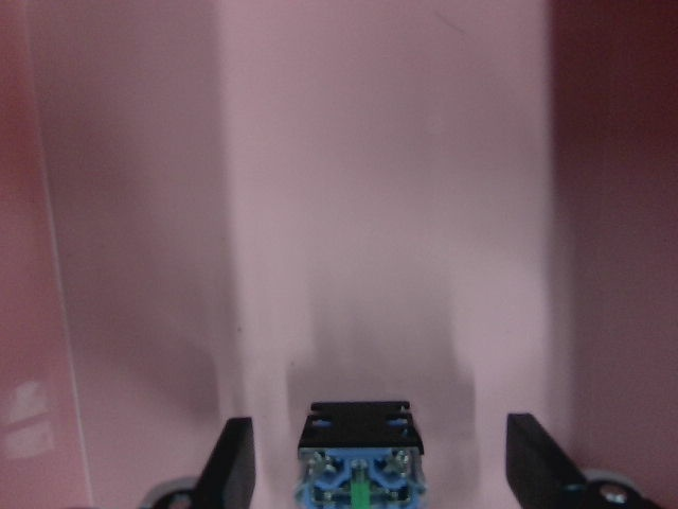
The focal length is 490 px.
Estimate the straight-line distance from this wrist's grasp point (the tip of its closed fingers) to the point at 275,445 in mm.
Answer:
34

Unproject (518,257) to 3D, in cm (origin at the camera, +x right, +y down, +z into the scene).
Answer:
(5.4, 0.0, 15.0)

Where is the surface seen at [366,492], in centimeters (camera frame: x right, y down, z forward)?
(0.7, 6.5, 13.5)

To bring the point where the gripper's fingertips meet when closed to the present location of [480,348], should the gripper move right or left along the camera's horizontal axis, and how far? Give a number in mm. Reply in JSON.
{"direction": "right", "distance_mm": 32}

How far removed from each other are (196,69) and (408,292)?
0.093 metres

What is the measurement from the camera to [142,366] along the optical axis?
0.525 ft

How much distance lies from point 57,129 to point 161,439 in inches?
4.10

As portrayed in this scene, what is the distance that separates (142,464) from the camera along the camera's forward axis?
0.165 meters

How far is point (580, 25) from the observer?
14.0cm

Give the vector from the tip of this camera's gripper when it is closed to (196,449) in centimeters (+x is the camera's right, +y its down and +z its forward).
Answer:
(-6.0, 0.7, 0.4)

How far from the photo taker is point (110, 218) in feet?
0.503

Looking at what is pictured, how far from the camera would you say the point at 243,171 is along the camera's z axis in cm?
15.1

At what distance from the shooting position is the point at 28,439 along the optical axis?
14.4cm

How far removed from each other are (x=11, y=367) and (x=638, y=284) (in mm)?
186

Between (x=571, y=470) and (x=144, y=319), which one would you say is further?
(x=144, y=319)

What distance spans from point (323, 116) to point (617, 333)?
0.112 m

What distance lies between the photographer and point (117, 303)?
0.157 metres

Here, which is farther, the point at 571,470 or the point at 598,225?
the point at 598,225

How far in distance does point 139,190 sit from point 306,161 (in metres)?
0.053

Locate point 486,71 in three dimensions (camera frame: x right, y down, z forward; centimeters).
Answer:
(4.3, -5.4, 14.3)

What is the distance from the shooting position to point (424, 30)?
0.142 meters

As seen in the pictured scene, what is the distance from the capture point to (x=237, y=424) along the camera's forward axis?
0.145m

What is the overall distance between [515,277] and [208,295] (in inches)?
3.78
